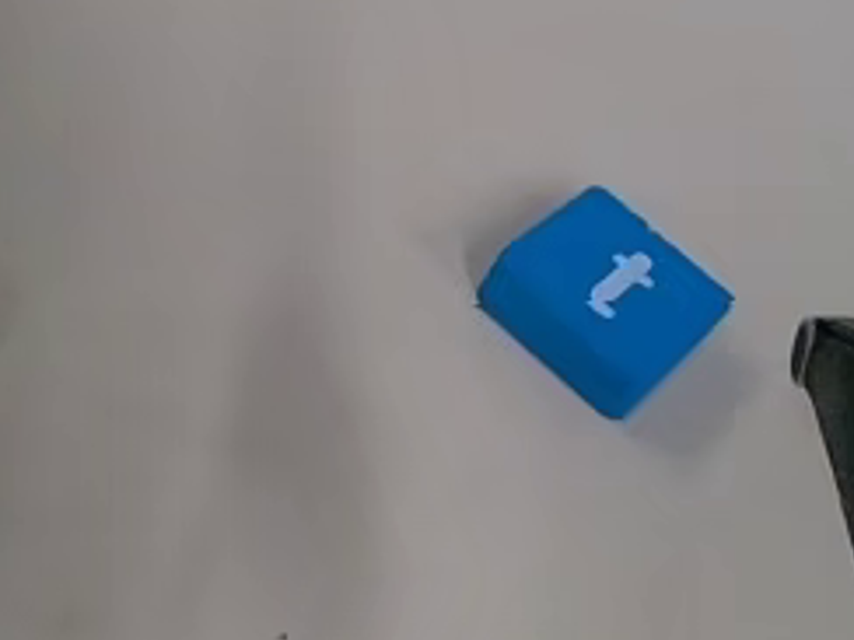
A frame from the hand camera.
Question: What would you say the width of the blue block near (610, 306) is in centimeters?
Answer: 2.9 cm

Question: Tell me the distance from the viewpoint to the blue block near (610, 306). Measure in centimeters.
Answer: 20.7 cm

